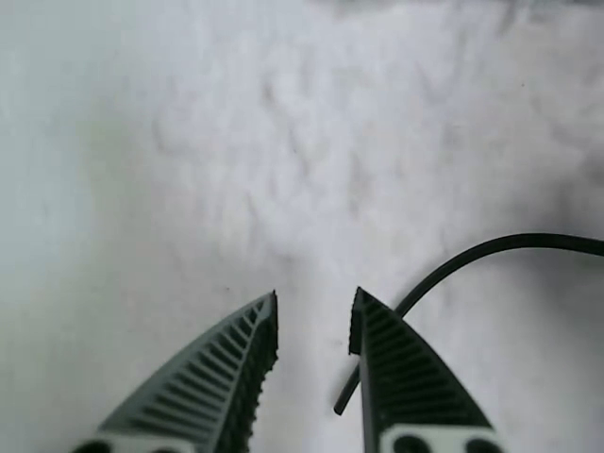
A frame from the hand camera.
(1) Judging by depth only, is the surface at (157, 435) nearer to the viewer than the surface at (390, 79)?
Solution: Yes
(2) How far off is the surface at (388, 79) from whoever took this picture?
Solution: Maybe 16.4 cm.
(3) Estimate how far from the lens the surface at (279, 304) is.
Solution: Depth: 16.4 cm.
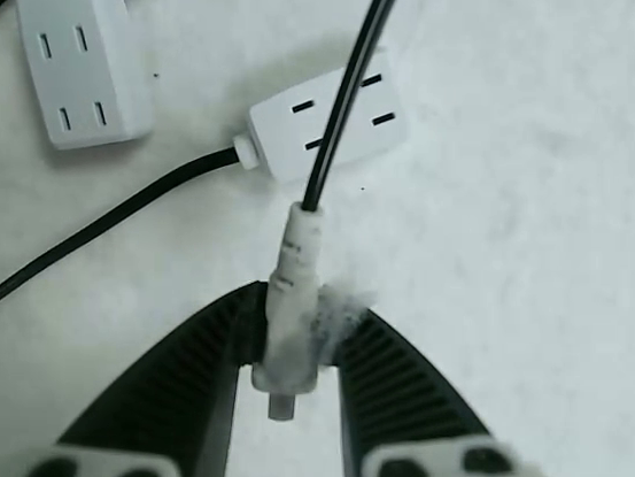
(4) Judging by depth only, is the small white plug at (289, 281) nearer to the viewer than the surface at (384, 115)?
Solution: Yes
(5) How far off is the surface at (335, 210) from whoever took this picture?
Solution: Maybe 18.2 cm.
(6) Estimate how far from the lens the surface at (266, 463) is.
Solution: Depth: 19.8 cm.
